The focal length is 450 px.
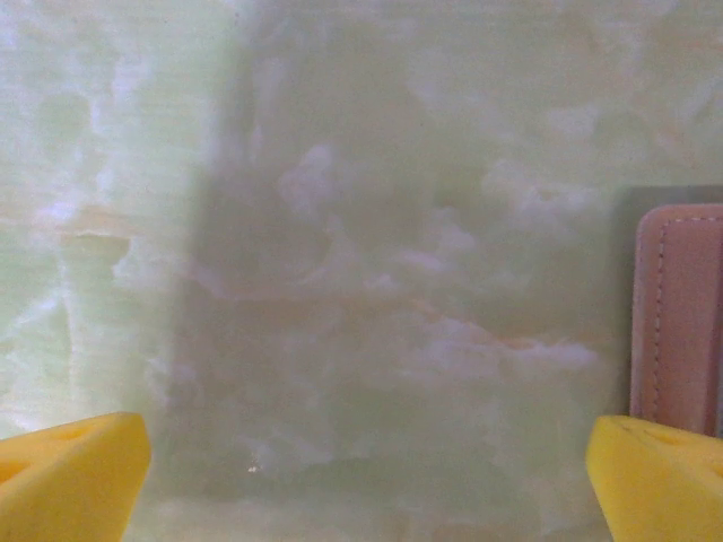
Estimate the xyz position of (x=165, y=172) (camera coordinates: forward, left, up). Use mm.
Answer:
(94, 42, 21)

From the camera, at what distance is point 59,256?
97mm

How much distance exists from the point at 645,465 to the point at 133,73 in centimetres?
12.3

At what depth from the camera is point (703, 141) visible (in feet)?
0.295

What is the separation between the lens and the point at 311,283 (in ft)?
0.312

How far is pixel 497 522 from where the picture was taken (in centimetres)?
9.7

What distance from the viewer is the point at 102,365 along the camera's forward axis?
0.098 metres

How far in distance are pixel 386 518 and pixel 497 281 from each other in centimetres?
5.8

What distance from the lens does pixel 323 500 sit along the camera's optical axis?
0.323ft

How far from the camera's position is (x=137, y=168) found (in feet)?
0.310

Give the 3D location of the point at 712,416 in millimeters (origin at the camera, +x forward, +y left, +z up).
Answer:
(87, -69, -29)

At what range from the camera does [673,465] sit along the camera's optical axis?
6.7 cm

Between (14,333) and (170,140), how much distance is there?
56 mm

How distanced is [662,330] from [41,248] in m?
0.132

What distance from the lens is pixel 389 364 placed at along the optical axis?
96 mm

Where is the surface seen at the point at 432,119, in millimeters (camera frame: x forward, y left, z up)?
(92, -15, 31)

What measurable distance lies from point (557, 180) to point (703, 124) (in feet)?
0.102

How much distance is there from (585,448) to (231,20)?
11.8 centimetres
